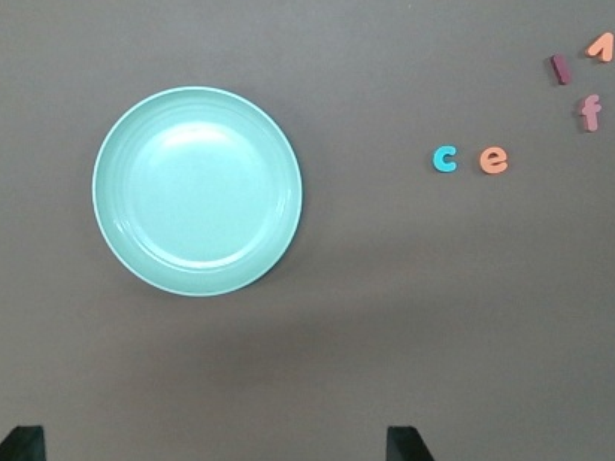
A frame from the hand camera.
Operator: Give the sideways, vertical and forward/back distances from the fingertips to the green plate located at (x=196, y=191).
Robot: Roughly 46mm left, 54mm up and 401mm forward.
